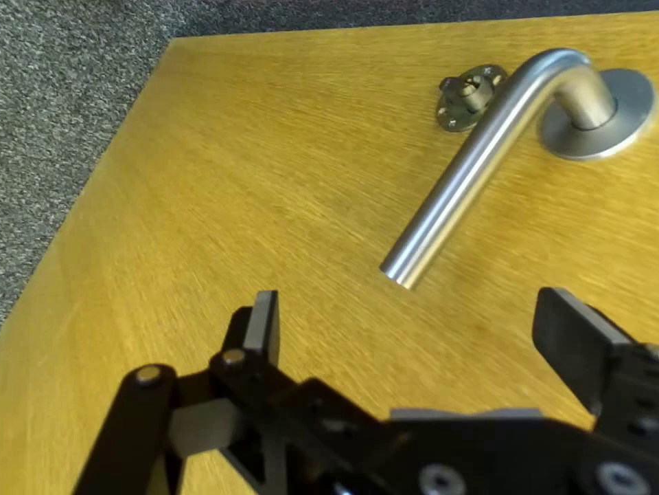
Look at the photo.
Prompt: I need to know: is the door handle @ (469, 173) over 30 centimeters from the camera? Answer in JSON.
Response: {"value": false}

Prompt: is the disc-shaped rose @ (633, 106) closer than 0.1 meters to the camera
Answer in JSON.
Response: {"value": false}

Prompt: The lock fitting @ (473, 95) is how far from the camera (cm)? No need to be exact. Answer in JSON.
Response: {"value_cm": 27}

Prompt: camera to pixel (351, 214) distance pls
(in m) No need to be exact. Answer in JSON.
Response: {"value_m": 0.32}

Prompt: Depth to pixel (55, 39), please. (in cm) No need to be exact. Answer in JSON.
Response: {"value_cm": 92}

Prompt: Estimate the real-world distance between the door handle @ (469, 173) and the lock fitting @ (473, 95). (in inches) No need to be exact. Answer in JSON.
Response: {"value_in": 4}

